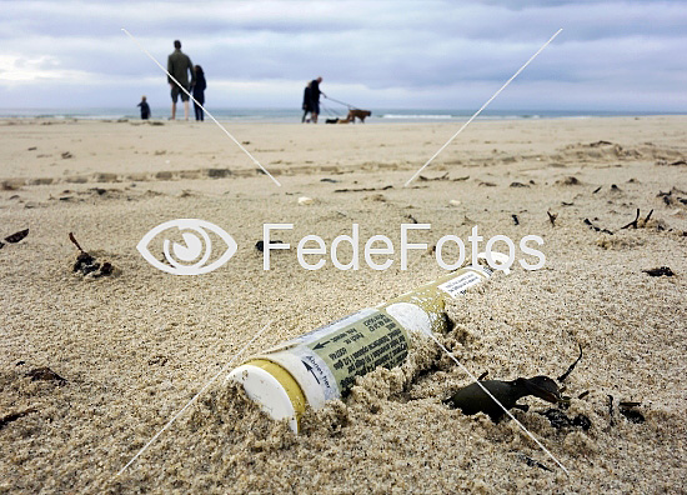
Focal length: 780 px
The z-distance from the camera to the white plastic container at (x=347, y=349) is 29.4 centimeters.
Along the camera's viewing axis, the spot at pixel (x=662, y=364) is 31.9 centimeters out.
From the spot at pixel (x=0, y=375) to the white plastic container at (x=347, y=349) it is 13.9 centimeters.
